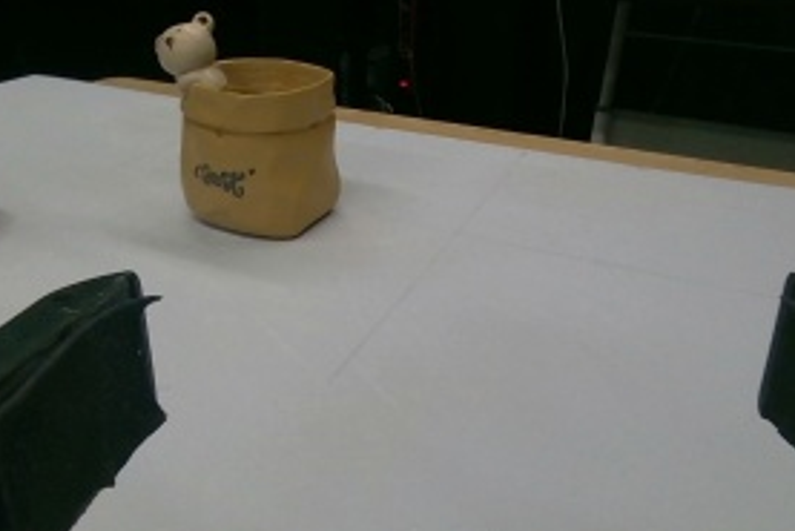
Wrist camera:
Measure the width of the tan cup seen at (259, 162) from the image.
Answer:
approximately 0.076 m
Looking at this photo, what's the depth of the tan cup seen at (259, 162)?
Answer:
approximately 0.303 m
